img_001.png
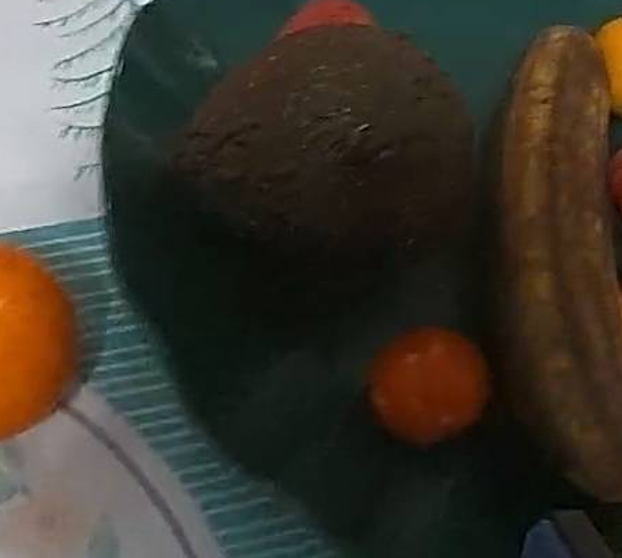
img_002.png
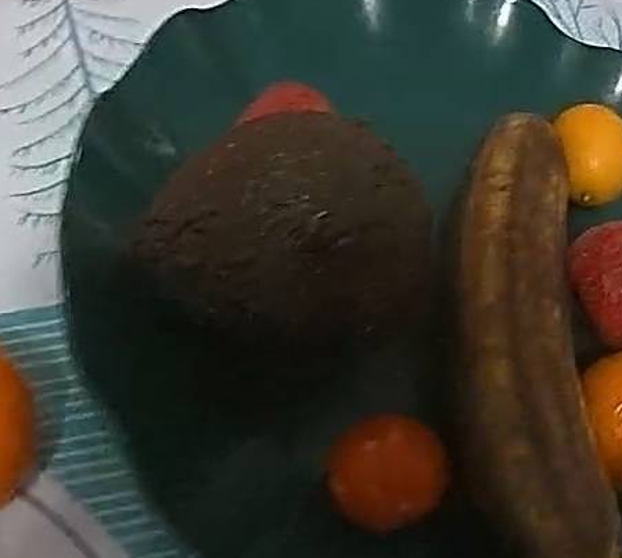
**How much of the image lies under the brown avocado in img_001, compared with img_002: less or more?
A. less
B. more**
B.

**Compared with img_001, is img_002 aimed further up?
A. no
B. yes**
B.

